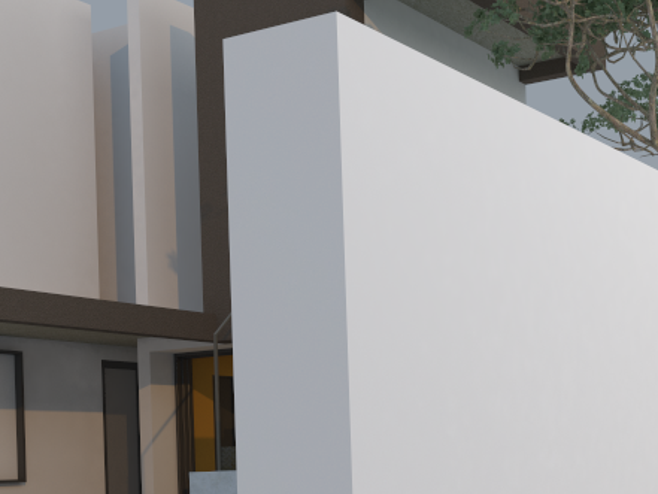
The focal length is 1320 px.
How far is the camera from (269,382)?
457cm

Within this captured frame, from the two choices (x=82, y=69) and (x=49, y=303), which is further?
(x=82, y=69)

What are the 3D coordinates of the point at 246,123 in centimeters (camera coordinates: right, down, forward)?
(-28, -42, 475)

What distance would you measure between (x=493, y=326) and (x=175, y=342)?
845 centimetres

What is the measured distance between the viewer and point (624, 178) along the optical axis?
661 centimetres

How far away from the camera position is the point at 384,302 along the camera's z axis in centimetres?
462

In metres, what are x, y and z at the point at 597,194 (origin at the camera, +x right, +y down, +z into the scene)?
(1.28, -0.25, 6.30)

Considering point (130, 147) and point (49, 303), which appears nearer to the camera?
point (49, 303)

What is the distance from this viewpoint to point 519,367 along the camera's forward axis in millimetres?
5432

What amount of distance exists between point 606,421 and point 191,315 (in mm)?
6832

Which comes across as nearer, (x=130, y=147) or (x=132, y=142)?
(x=132, y=142)

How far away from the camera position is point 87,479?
1376 centimetres

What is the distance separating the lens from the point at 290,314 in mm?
4547

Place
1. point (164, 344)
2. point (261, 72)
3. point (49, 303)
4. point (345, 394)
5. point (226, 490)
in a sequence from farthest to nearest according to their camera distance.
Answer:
1. point (164, 344)
2. point (49, 303)
3. point (226, 490)
4. point (261, 72)
5. point (345, 394)

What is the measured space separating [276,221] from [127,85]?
433 inches

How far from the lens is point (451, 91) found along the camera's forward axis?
5.19 meters

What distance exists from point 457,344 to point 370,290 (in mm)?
615

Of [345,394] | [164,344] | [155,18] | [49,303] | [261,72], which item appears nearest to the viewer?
[345,394]

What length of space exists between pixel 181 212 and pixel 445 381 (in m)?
9.62

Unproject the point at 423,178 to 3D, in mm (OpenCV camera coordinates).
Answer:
(349, -250, 4938)

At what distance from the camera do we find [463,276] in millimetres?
5113

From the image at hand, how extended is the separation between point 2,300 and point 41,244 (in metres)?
3.14

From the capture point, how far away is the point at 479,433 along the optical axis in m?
5.08
